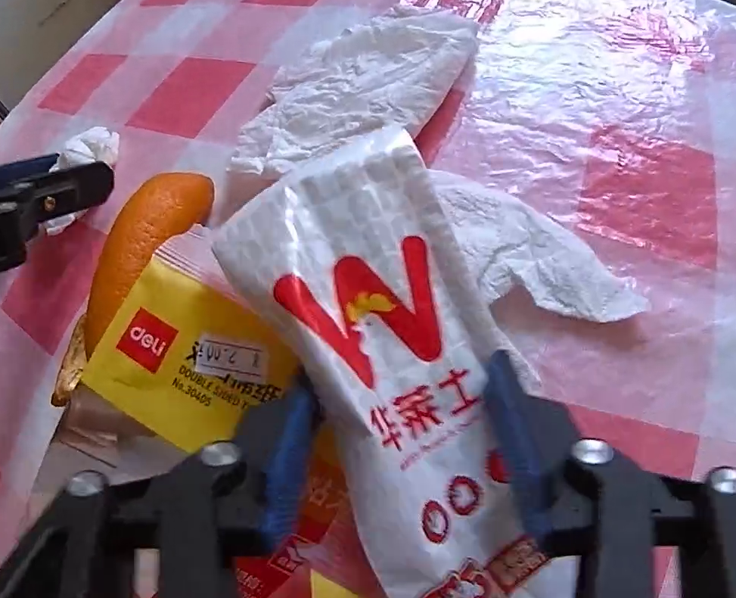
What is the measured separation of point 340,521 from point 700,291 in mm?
127

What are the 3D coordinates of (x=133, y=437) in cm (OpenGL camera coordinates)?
(-6.4, -3.9, -11.2)

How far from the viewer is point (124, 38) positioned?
253 millimetres

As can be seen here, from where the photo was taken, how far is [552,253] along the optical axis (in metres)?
0.137

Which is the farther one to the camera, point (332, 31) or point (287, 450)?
point (332, 31)

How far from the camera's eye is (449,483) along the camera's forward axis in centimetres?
10.4

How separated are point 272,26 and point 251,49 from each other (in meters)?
0.023

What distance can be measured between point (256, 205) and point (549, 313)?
88 mm

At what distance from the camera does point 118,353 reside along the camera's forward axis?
0.393 feet

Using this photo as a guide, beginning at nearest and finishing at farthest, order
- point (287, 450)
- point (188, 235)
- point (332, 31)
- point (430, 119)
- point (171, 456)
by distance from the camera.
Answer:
point (287, 450) < point (171, 456) < point (188, 235) < point (430, 119) < point (332, 31)

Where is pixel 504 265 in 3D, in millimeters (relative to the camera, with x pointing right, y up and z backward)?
(41, 10, -136)

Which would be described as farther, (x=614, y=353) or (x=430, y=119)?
(x=430, y=119)

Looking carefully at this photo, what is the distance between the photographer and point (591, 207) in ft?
0.468

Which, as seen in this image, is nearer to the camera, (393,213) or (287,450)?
(287,450)

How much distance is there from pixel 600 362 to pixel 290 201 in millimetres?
96

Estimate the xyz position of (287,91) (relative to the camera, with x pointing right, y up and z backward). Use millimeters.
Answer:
(-37, 90, -188)

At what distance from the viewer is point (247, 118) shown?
0.625 ft

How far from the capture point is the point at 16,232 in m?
0.109

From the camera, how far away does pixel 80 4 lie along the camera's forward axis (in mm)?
914

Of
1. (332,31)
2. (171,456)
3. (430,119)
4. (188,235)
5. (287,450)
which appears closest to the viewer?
(287,450)

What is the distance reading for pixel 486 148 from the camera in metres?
0.160

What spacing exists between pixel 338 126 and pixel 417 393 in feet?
0.336

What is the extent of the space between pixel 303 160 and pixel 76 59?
24.8cm
